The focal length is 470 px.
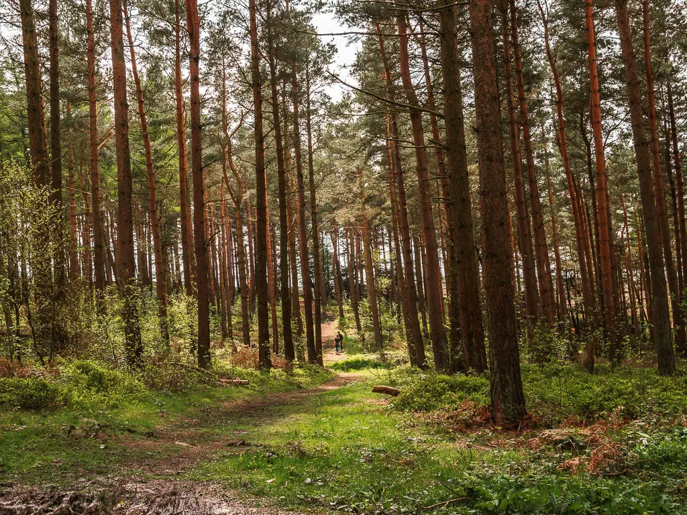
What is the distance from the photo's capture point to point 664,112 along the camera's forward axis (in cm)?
1941

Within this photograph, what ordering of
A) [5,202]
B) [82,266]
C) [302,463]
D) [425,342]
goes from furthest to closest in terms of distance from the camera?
[82,266]
[425,342]
[5,202]
[302,463]

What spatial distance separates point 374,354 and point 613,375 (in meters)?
18.2

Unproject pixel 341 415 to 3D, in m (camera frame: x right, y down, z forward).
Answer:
(-0.05, 3.50, 10.38)

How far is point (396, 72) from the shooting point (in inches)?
722

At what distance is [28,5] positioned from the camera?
1252cm

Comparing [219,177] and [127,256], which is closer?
[127,256]

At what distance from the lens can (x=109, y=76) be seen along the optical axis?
18703 millimetres

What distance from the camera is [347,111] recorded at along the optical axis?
2089 centimetres

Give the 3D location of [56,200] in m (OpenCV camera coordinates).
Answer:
(-7.49, -1.50, 12.23)

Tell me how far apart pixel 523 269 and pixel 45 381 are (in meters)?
13.4

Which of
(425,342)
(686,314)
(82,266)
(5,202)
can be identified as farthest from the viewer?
(82,266)

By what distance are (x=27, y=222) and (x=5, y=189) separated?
0.79 m

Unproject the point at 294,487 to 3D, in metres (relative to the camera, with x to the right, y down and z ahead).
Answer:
(-0.55, 2.58, 5.27)

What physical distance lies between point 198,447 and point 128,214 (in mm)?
8094

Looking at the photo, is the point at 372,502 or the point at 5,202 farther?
the point at 5,202

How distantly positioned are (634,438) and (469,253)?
5.47 metres

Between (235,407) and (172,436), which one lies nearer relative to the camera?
(172,436)

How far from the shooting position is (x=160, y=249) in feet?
72.0

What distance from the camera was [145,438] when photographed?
7844 millimetres

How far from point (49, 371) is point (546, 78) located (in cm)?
1996

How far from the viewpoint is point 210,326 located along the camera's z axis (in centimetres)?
1703

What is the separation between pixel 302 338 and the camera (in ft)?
91.5
